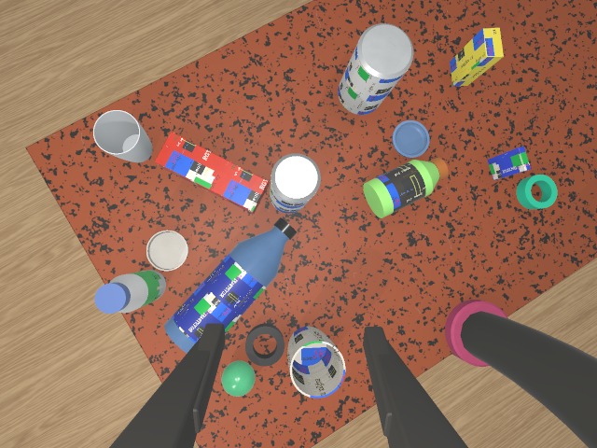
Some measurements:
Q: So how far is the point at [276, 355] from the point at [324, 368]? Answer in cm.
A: 6
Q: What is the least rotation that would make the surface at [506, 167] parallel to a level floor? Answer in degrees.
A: 90
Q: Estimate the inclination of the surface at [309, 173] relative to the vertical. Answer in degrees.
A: 90
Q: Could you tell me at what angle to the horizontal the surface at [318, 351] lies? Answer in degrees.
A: 1
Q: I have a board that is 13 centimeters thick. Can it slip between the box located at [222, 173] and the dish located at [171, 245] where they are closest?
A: No.
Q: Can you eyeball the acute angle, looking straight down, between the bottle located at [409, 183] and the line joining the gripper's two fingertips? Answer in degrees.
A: 27
